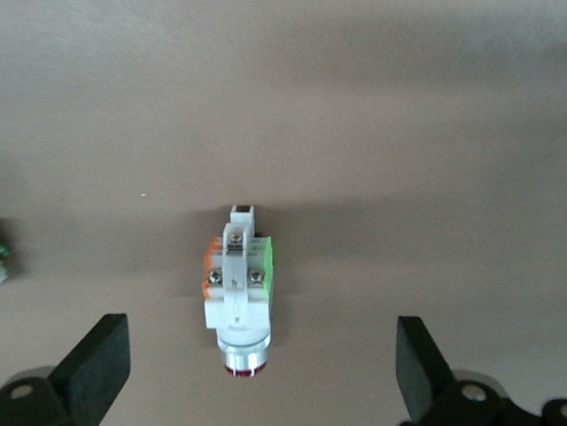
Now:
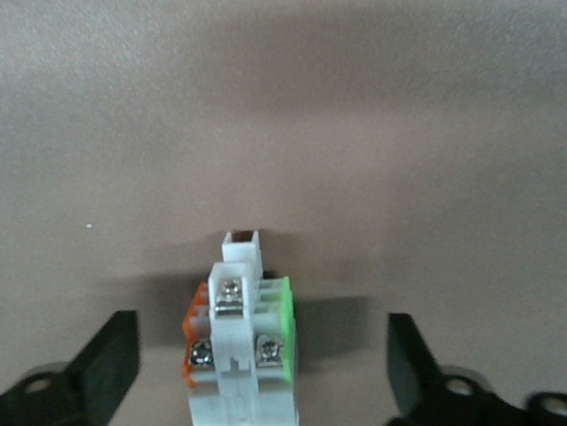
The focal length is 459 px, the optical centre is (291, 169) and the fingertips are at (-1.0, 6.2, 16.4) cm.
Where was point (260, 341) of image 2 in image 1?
[251, 272]
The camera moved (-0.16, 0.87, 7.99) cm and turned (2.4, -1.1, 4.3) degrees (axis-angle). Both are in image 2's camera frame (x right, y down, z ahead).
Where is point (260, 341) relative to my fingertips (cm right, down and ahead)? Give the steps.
Match in image 1: (251, 272)
Lens distortion: small
Corrected for the turn = (251, 272) rotated by (-2.4, 1.1, -4.3) degrees = (268, 295)
Disparity in y = 295 - 341 = -46 px
Pixels from centre = 295 - 169 = 126 px
Depth = (focal length * move down - pixels from centre * move ahead) / disparity = (459 * 0.87 - 126 * 7.99) / (-46) = (399.33 - 1006.74) / (-46) = -607.41 / (-46) = 13.2 cm
Right of the camera = (x - centre x) * depth / focal length = (260 - 291) * 13.2 / 459 = -0.9 cm
Down from the camera = (y - centre y) * depth / focal length = (341 - 169) * 13.2 / 459 = 4.9 cm
From the fingertips = (right, down, depth) - fingertips = (-0.9, 4.9, 13.2) - (-1.0, 6.2, 16.4) = (0.1, -1.3, -3.2) cm
Between the fingers? maybe
